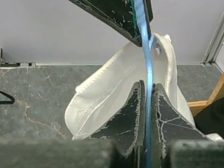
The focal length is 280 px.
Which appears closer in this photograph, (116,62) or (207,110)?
(116,62)

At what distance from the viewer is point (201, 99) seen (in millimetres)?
795

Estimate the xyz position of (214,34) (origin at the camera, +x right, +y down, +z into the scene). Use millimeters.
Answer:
(381, -185, 969)

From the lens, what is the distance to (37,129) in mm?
615

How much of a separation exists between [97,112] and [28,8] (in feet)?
2.046

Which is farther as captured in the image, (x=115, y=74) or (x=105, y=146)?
(x=115, y=74)

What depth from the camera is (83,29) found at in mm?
831

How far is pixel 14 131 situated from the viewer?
603 mm

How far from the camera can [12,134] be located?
0.597m

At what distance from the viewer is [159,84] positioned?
0.135m

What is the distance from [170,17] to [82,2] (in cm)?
74.6

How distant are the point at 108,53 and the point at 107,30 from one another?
89 mm

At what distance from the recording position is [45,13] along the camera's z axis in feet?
2.534

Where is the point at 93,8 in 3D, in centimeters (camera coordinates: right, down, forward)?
(-1.2, -5.1, 18.5)

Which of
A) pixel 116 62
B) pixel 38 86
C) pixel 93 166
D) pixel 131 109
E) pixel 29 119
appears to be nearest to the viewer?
pixel 93 166

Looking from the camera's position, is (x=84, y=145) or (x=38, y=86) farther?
(x=38, y=86)

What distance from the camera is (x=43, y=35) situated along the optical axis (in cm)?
81.5

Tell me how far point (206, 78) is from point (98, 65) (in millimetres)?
360

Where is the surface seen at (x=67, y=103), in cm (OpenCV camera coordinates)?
(-10.4, 4.6, 69.1)

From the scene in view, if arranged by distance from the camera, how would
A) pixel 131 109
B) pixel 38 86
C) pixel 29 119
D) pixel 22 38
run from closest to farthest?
pixel 131 109 < pixel 29 119 < pixel 38 86 < pixel 22 38

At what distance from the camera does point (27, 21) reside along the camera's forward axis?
2.546ft

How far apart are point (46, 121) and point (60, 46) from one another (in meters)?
0.290

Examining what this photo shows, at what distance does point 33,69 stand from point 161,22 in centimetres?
41.9
